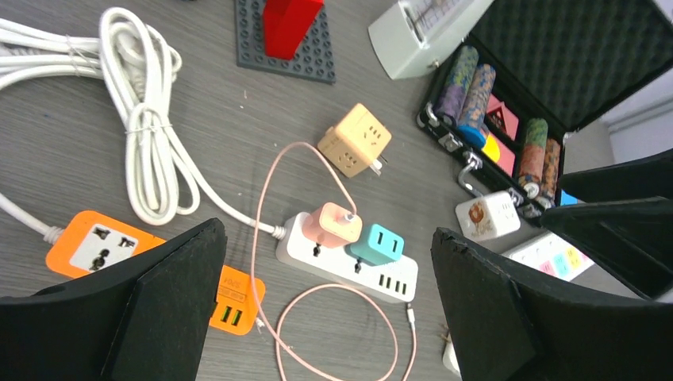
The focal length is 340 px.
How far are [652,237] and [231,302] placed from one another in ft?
0.995

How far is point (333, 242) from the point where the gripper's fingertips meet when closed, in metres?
0.182

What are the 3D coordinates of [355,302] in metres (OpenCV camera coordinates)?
(0.021, 0.122, 0.379)

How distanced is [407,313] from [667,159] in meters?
0.281

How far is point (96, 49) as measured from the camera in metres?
0.300

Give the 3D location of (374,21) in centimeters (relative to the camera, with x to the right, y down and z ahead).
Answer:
(6.1, -27.1, 54.3)

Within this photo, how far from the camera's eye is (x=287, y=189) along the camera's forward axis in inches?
14.95

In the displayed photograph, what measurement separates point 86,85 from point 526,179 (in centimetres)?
59.0

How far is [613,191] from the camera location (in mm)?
295

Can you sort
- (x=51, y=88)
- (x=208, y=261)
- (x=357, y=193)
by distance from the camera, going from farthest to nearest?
(x=357, y=193)
(x=51, y=88)
(x=208, y=261)

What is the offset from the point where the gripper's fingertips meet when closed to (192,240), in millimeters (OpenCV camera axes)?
(-46, -1, -32)

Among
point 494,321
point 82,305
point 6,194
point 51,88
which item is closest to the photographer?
point 82,305

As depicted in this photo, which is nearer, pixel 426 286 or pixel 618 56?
pixel 426 286

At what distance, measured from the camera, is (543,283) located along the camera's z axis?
0.083 meters

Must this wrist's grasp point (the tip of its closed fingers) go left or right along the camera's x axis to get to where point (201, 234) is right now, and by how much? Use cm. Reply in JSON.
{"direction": "left", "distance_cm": 4.6}

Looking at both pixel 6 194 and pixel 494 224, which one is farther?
pixel 494 224

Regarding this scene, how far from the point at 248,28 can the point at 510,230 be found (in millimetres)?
424

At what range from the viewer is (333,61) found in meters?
0.462

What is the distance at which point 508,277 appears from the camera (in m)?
0.087

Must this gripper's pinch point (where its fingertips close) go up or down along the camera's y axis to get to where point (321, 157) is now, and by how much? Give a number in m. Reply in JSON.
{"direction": "up", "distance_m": 0.056}

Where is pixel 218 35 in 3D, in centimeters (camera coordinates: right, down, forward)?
(-13.7, -18.2, 39.7)

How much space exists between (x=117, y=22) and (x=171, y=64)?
2.11 inches

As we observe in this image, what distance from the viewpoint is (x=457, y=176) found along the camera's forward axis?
525 millimetres

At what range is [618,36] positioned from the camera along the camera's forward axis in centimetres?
55.2

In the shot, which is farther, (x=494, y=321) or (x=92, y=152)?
(x=92, y=152)

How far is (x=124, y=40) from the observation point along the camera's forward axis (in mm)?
280

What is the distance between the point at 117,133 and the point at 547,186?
0.612 meters
